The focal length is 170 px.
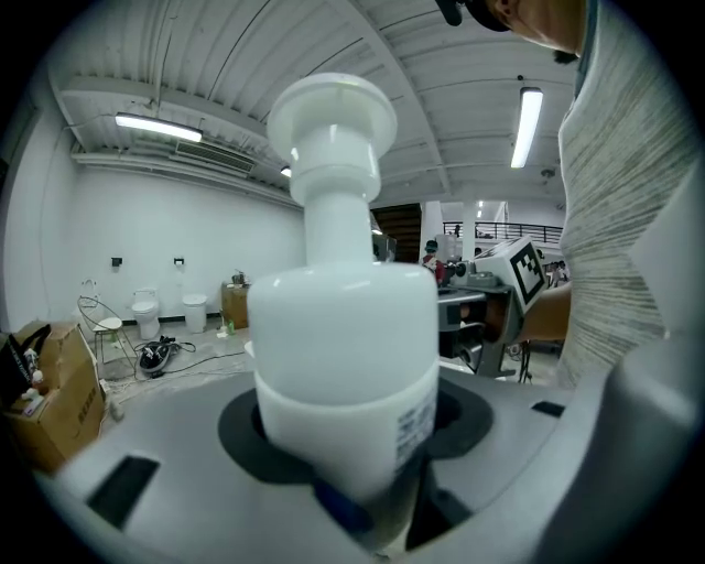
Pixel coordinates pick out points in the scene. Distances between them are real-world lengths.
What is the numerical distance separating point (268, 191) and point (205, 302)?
2.261 meters

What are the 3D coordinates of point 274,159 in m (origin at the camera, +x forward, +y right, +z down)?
(2.291, -1.320, -2.064)

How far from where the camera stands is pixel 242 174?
224.2cm

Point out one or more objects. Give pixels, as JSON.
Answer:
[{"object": "white pump bottle", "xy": [342, 362]}]

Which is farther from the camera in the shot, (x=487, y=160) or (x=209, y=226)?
(x=209, y=226)

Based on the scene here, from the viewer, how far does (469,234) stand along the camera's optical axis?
2.452m

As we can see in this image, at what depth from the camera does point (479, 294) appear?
13.7 centimetres

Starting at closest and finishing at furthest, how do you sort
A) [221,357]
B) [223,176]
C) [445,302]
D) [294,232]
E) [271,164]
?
[445,302]
[221,357]
[223,176]
[271,164]
[294,232]

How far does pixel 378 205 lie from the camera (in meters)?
3.580

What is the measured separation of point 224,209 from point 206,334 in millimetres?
2188

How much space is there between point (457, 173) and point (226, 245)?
427.6 cm

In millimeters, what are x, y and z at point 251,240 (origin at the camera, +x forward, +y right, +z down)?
(3004, -2037, -816)

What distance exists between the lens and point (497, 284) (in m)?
0.140

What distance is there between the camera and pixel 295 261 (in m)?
3.931

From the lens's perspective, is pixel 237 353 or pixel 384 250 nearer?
pixel 237 353

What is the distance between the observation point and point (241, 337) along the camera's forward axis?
2059 mm

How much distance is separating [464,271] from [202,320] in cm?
299.3

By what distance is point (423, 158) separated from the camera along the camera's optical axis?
204.6cm
